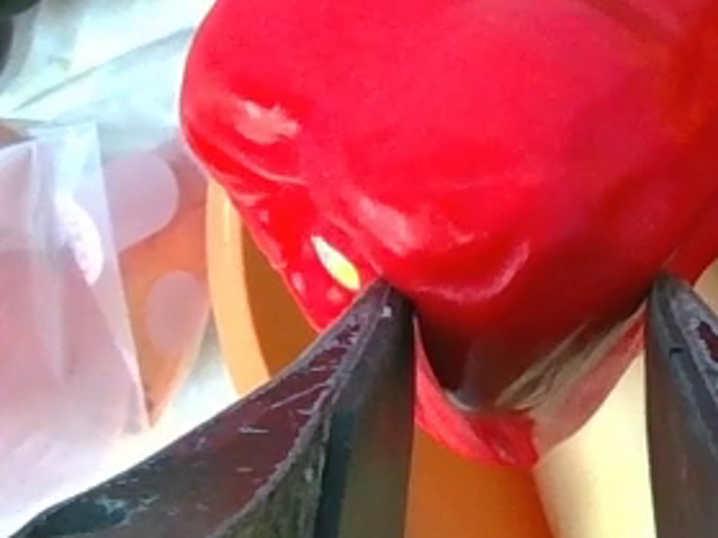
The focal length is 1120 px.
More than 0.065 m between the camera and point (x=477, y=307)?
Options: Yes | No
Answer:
Yes
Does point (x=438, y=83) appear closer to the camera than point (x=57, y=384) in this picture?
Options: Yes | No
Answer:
Yes
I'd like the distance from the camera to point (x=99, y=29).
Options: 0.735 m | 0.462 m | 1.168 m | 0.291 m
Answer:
0.462 m
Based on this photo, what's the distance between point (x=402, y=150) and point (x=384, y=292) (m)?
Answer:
0.018 m
